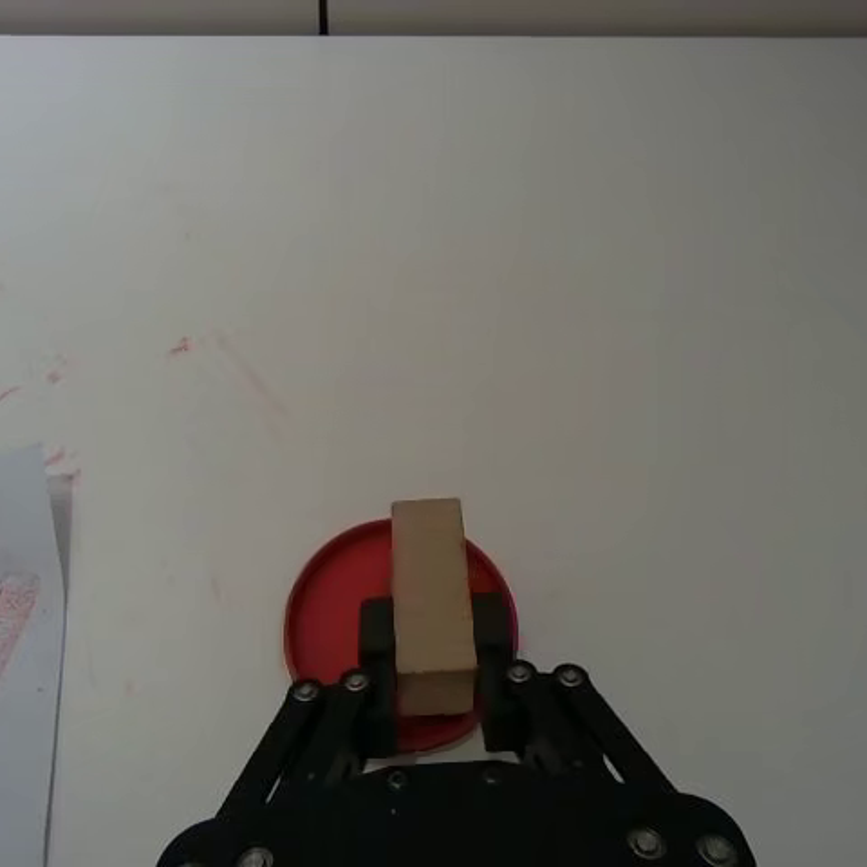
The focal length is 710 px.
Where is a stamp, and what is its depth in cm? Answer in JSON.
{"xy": [430, 575], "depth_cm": 16.6}
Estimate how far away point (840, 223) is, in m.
0.337
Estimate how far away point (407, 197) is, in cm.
31.8
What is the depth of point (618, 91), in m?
0.369
